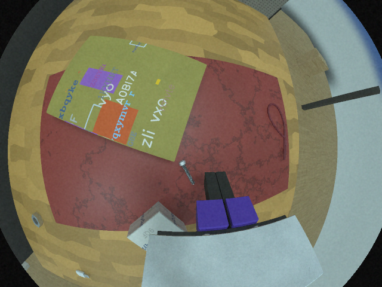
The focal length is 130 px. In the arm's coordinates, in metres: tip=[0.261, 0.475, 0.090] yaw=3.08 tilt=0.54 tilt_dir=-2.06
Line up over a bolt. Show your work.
Bolt: pixel (186, 171)
Going straight down, the gripper lands at: (200, 170)
Offset right in the image: about -0.022 m
Offset up in the image: about 0.002 m
Image right, in the arm's axes = (cos(yaw), sin(yaw)) = (cos(3.08), sin(3.08)) = (-0.998, 0.062)
Image up, in the arm's axes = (-sin(yaw), cos(yaw)) = (-0.062, -0.998)
Move = offset right * image right + offset up * image up = -0.022 * (-0.998, 0.062) + 0.002 * (-0.062, -0.998) = (0.022, -0.003) m
New position = tip + move = (0.261, 0.475) + (0.022, -0.003) = (0.283, 0.472) m
Length of the move = sqrt(0.022^2 + (-0.003)^2) = 0.022 m
Already lined up (within 0.02 m)? 0.022 >= 0.02, so no
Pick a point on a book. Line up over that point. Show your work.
Book: pixel (129, 94)
Going straight down, the gripper lands at: (200, 170)
Offset right in the image: about -0.094 m
Offset up in the image: about 0.097 m
Image right, in the arm's axes = (cos(yaw), sin(yaw)) = (cos(3.08), sin(3.08)) = (-0.998, 0.062)
Image up, in the arm's axes = (-sin(yaw), cos(yaw)) = (-0.062, -0.998)
Move = offset right * image right + offset up * image up = -0.094 * (-0.998, 0.062) + 0.097 * (-0.062, -0.998) = (0.088, -0.103) m
New position = tip + move = (0.261, 0.475) + (0.088, -0.103) = (0.349, 0.372) m
Length of the move = sqrt(0.088^2 + (-0.103)^2) = 0.135 m
Already lined up (within 0.02 m)? 0.135 >= 0.02, so no
